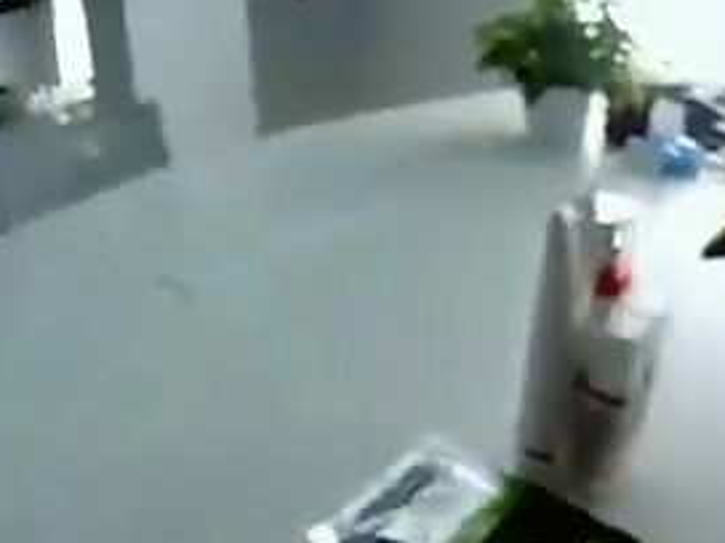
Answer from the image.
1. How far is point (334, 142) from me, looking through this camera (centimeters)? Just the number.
119.9
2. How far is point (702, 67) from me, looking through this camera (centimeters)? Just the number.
190.1
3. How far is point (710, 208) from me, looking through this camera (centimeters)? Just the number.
78.8
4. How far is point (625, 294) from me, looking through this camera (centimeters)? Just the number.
28.8
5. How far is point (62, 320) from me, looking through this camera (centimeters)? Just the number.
57.1
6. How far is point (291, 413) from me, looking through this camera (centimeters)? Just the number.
39.8
